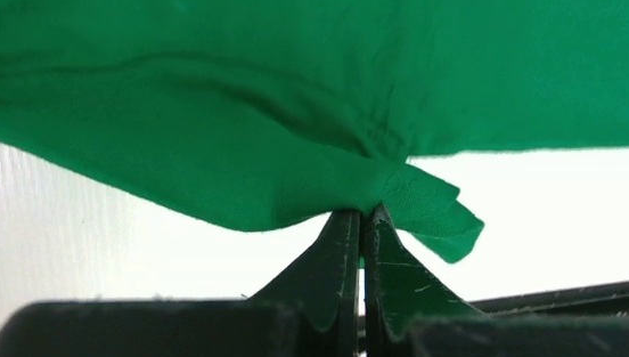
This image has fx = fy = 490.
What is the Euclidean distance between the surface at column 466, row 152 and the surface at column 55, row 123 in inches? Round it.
8 inches

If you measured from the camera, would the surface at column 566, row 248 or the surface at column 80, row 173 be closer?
the surface at column 80, row 173

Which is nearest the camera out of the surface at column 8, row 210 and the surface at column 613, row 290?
the surface at column 8, row 210

